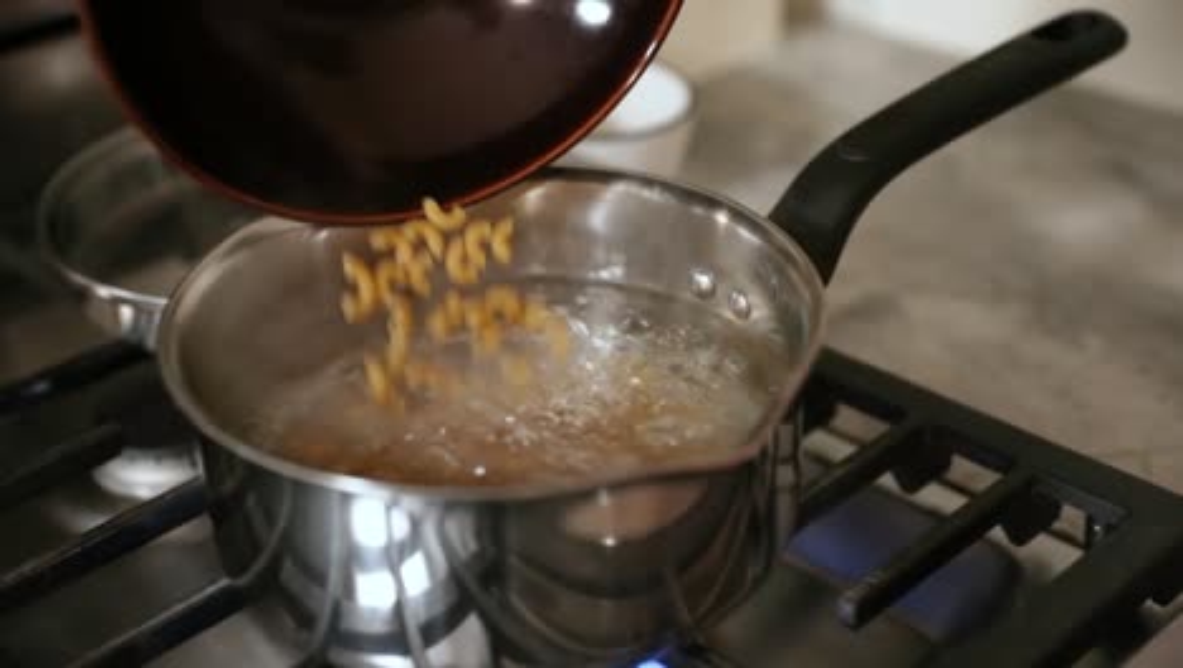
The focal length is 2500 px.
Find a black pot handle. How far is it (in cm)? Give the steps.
Pixel: (934, 127)
Edges: (782, 226), (1103, 13)
Span in the image = √((1103 - 782)² + (226 - 13)²) = 385 px
Physical span ≈ 11.6 cm
Distance from the camera = focal length × physical span / span in the image = 2500 × 11.6 / 385 = 75.3 cm
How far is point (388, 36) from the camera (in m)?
0.753
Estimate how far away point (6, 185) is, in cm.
88.6
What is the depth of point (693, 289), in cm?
76.4
